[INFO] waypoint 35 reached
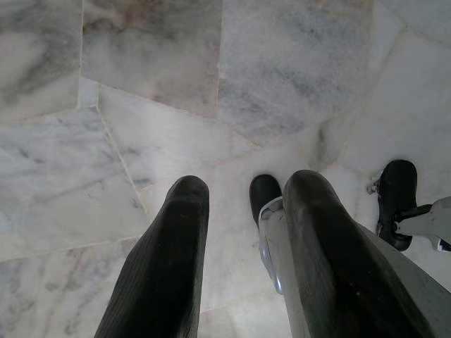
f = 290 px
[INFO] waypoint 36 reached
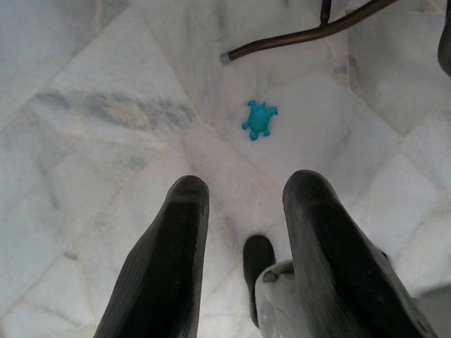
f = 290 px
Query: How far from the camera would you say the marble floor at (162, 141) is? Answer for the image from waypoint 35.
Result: around 63.4 cm
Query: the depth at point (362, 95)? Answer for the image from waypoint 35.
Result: around 60.7 cm
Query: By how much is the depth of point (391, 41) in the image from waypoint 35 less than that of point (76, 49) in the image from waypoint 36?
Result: 9.1 cm
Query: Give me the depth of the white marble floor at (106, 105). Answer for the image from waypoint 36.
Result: around 67.1 cm
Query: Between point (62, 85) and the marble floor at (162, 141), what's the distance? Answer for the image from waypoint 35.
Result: around 26.2 cm
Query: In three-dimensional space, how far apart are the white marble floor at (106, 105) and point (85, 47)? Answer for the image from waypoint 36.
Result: around 16.1 cm
